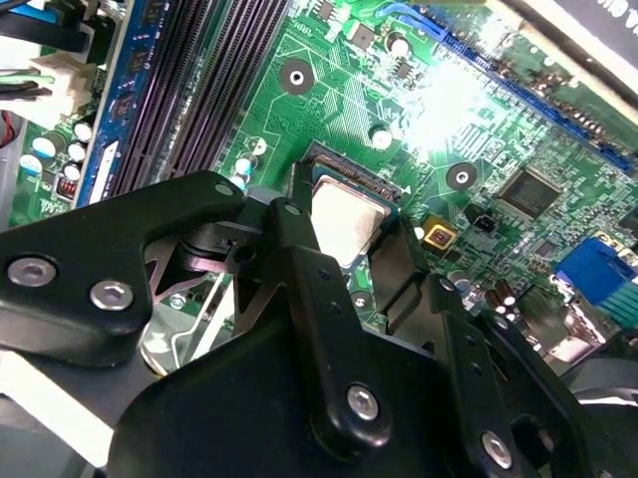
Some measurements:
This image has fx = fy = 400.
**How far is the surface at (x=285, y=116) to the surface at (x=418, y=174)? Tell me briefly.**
Straight line: 57 mm.

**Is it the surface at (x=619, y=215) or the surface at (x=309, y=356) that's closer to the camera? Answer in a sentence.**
The surface at (x=309, y=356) is closer.

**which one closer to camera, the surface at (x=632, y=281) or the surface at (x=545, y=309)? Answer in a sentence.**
The surface at (x=632, y=281) is closest.

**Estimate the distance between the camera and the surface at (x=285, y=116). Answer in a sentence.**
Its depth is about 146 mm.

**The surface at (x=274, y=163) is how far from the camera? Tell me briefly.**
Approximately 155 mm.

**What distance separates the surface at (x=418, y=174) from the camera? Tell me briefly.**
158 mm.

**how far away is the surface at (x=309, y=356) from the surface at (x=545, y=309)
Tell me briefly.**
Somewhere around 150 mm.

